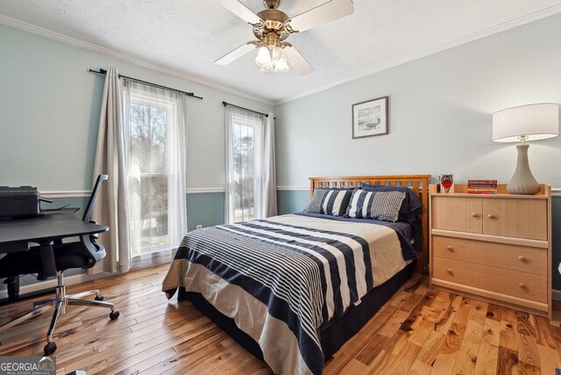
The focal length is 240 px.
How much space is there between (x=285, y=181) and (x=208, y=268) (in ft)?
8.99

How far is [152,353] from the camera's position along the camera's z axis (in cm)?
144

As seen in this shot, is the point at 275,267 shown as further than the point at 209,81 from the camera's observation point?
No

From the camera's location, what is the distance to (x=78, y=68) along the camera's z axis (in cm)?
245

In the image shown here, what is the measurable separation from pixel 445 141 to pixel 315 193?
5.21ft

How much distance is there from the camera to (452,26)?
222 centimetres

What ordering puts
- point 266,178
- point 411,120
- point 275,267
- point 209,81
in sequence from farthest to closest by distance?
point 266,178, point 209,81, point 411,120, point 275,267

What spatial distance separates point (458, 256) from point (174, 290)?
2513mm

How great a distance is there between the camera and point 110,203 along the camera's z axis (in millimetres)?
2512

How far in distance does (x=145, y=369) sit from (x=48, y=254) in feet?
2.93

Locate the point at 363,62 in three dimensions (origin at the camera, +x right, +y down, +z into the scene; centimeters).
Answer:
(101, -152, 288)

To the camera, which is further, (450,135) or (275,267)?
(450,135)

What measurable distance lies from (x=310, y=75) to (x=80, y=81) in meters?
2.63

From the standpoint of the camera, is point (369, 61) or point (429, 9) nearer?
point (429, 9)

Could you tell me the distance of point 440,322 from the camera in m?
1.71

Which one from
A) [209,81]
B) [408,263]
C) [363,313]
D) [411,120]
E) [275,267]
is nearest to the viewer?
[275,267]

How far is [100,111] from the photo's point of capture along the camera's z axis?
2.55 meters

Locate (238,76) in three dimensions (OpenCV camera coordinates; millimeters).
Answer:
(-576, -1529, 3273)

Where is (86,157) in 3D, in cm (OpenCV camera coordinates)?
(-206, -32, 250)

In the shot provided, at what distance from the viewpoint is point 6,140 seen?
2.11 meters

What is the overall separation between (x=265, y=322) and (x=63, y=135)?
268cm

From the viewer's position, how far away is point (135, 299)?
2131 mm

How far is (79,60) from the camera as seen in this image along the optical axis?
8.04 feet
